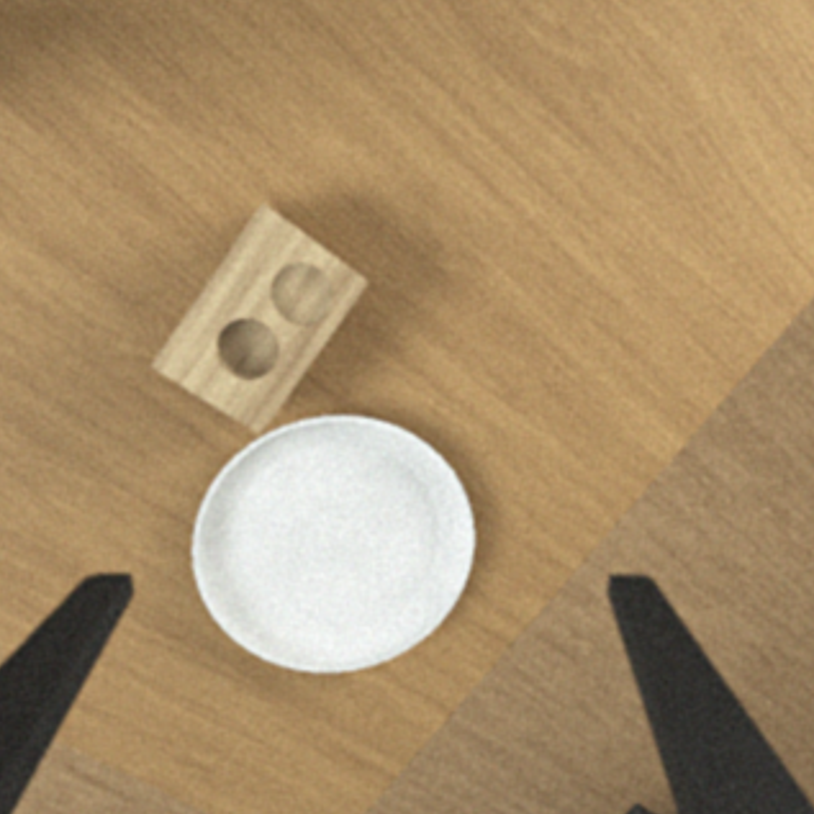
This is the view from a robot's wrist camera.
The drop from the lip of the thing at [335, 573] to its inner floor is 16 millimeters.
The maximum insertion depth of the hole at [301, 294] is 6 millimeters.
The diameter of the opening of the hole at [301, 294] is 37 millimeters.
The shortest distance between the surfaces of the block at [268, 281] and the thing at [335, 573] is 12 millimeters.
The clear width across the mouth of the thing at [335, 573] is 195 millimeters.
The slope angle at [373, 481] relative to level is 0 deg.
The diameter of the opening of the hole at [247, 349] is 37 millimeters.
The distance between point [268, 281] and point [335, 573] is 231 millimeters.
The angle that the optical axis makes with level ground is 74 deg.
